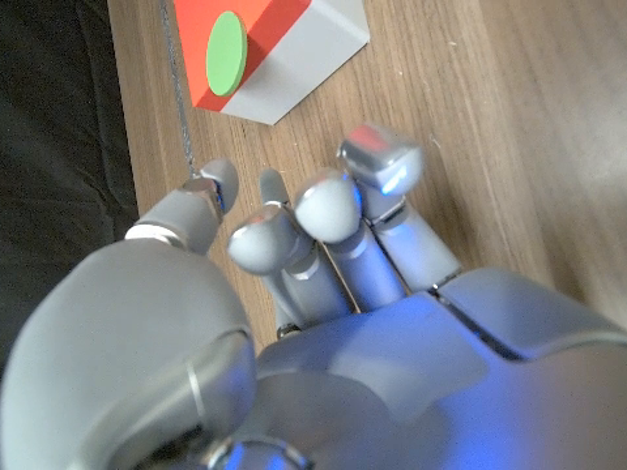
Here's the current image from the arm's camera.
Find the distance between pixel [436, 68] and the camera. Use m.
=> The distance between the lens and pixel [436, 68] is 0.191 meters.
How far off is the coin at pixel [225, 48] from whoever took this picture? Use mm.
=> The coin at pixel [225, 48] appears at a camera distance of 198 millimeters.
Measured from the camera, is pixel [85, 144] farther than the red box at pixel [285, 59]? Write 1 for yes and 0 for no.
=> 1
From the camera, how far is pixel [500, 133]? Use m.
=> The range from the camera to pixel [500, 133] is 0.170 meters.
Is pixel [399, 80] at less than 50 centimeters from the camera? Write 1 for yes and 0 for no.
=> 1
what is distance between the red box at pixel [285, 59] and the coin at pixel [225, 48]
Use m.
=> The actual distance between the red box at pixel [285, 59] and the coin at pixel [225, 48] is close to 0.043 meters.
